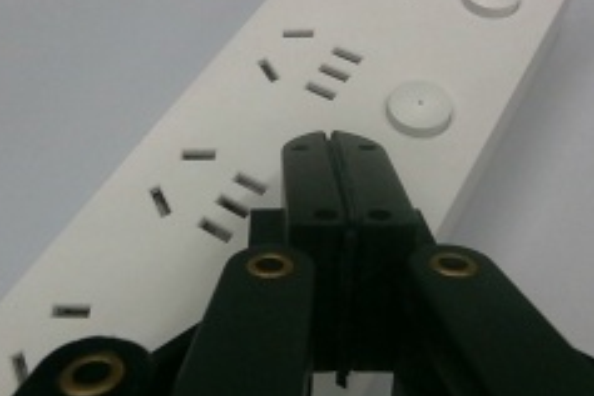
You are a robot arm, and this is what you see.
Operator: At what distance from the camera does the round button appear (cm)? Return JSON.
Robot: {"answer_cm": 12.1}
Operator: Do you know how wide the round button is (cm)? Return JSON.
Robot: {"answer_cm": 1.4}
